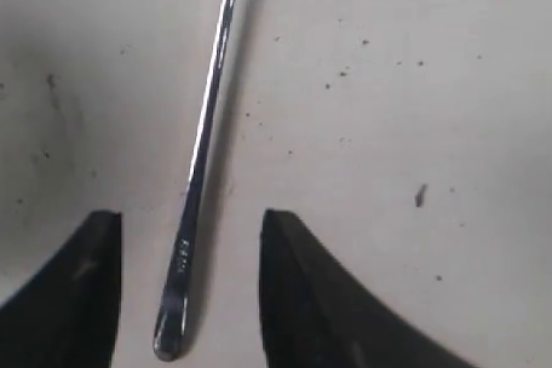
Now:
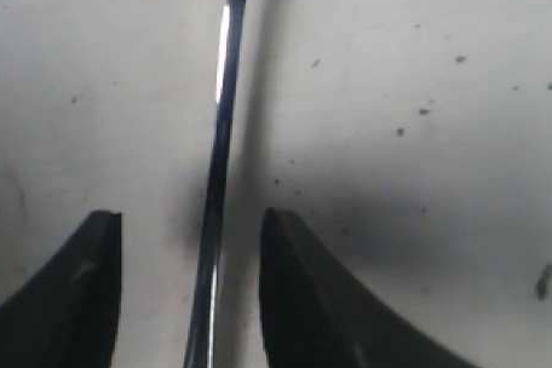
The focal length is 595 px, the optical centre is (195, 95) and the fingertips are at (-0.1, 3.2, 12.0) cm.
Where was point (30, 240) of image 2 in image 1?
[81, 146]
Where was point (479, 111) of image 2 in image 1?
[376, 76]
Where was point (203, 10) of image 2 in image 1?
[209, 1]
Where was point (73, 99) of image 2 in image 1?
[121, 52]
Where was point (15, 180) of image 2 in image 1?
[77, 103]
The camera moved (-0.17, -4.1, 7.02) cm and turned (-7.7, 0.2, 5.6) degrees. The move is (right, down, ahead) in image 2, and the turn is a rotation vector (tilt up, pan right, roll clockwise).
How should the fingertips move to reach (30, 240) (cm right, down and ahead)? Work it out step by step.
Same point in image 1: (81, 146)
Lens distortion: small
Corrected for the turn = (81, 146) rotated by (7.7, -0.2, -5.6) degrees = (81, 77)
Disparity in y = 77 - 240 = -163 px
Pixels from centre = 77 - 95 = -18 px
Depth = (focal length * move down - pixels from centre * move ahead) / disparity = (595 * (-4.1) - (-18) * 7.02) / (-163) = (-2439.5 - (-126.36)) / (-163) = -2313.14 / (-163) = 14.2 cm
Right of the camera = (x - centre x) * depth / focal length = (30 - 195) * 14.2 / 595 = -3.9 cm
Down from the camera = (y - centre y) * depth / focal length = (240 - 95) * 14.2 / 595 = 3.5 cm
Offset = (right, down, depth) - fingertips = (-3.9, 3.5, 14.2) - (-0.1, 3.2, 12.0) = (-3.8, 0.3, 2.2) cm
Would closing now pinch that exact spot? no
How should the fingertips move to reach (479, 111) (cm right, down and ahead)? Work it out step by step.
Same point in image 1: (376, 76)
Lens distortion: small
Corrected for the turn = (376, 76) rotated by (7.7, -0.2, -5.6) degrees = (370, -23)
Disparity in y = -23 - 111 = -134 px
Pixels from centre = -23 - 95 = -118 px
Depth = (focal length * move down - pixels from centre * move ahead) / disparity = (595 * (-4.1) - (-118) * 7.02) / (-134) = (-2439.5 - (-828.36)) / (-134) = -1611.14 / (-134) = 12.0 cm
Right of the camera = (x - centre x) * depth / focal length = (479 - 195) * 12.0 / 595 = 5.7 cm
Down from the camera = (y - centre y) * depth / focal length = (111 - 95) * 12.0 / 595 = 0.3 cm
Offset = (right, down, depth) - fingertips = (5.7, 0.3, 12.0) - (-0.1, 3.2, 12.0) = (5.8, -2.9, 0.0) cm
Would closing now pinch that exact spot? no
